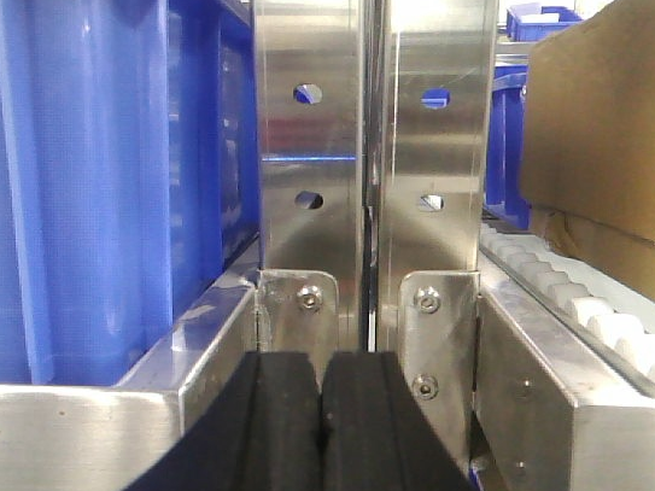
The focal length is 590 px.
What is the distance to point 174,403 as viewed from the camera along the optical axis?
178 millimetres

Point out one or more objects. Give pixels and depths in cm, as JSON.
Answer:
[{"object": "box", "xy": [613, 127], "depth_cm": 37.7}]

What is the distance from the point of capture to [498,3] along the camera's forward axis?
0.836 ft

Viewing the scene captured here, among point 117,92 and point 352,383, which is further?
point 117,92

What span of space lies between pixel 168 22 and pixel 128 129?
49 mm

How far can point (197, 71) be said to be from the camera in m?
0.294

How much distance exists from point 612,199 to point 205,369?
0.972 feet

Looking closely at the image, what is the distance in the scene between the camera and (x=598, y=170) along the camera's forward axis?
0.410 metres

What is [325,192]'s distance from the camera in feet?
0.913

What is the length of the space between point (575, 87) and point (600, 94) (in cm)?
5.7

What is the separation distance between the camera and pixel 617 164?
0.374 metres

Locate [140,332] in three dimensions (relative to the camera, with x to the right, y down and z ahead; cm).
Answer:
(-7.5, 3.5, 23.7)

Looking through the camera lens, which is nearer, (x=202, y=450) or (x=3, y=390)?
(x=202, y=450)

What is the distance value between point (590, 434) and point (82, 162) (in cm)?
18.6

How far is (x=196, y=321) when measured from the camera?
24.2 cm

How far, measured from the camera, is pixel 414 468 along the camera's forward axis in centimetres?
7.6

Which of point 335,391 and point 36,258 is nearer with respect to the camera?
point 335,391

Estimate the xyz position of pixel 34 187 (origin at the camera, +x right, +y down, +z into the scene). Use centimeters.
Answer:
(-10.1, -2.0, 20.2)
